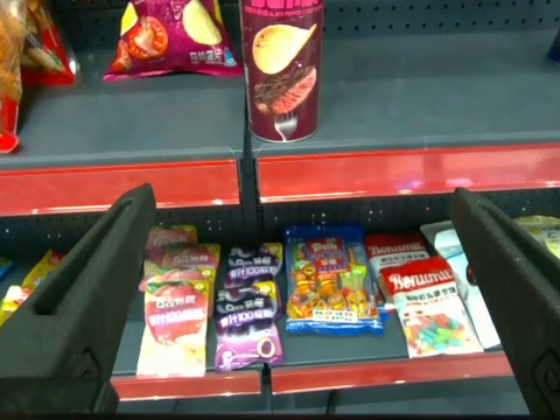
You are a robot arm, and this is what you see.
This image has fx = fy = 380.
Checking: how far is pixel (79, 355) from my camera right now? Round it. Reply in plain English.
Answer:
8 cm, roughly.
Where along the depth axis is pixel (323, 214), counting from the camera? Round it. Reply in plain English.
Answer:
Around 78 cm.
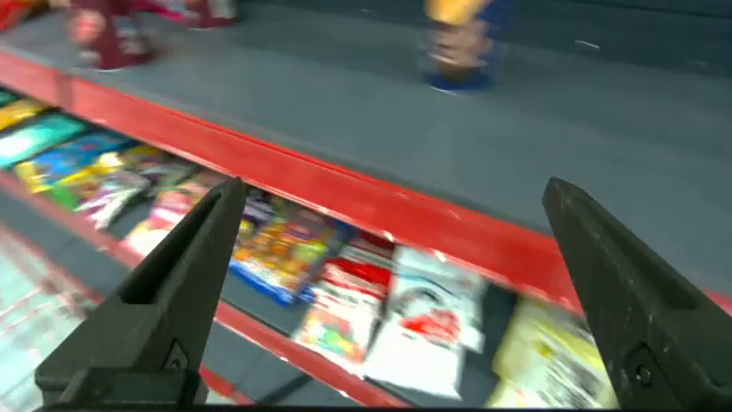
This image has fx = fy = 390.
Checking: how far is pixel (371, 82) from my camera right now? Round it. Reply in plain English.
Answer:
41 cm, roughly.
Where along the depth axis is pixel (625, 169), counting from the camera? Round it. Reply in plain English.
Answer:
Around 29 cm.
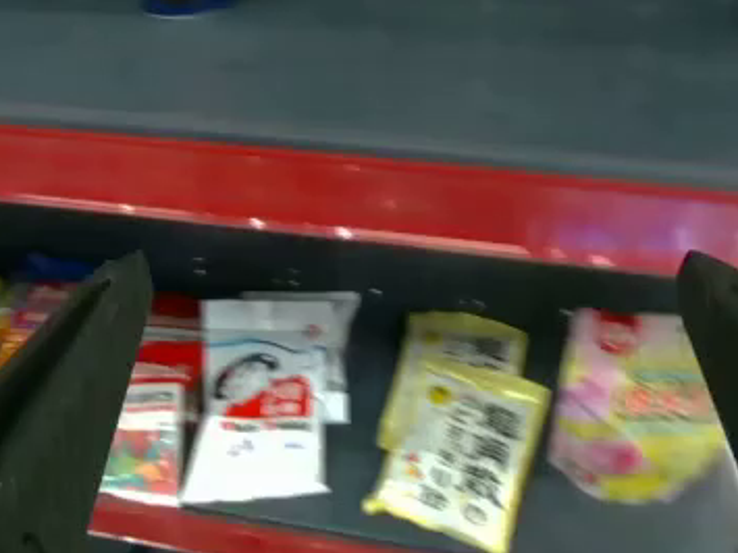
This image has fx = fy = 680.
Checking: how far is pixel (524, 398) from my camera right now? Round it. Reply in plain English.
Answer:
72 cm, roughly.
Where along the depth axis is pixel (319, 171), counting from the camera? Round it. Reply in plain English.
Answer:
Around 33 cm.
